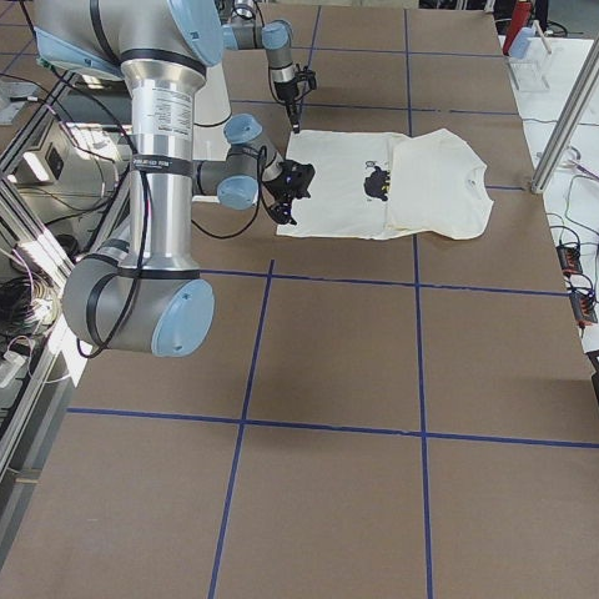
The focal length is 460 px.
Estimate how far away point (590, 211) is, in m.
1.541
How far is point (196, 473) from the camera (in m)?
0.959
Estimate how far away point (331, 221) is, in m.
1.365
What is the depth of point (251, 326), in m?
1.163
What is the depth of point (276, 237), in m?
1.323
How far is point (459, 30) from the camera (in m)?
2.055
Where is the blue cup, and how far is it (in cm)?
(521, 46), 194.4 cm
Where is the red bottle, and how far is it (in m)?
(519, 20), 1.974 m
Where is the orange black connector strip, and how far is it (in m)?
(582, 297), 1.288 m
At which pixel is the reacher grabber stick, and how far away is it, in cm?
(570, 162), 166.4 cm
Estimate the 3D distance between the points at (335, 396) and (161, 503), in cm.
41.7
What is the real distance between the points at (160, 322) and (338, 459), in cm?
52.9
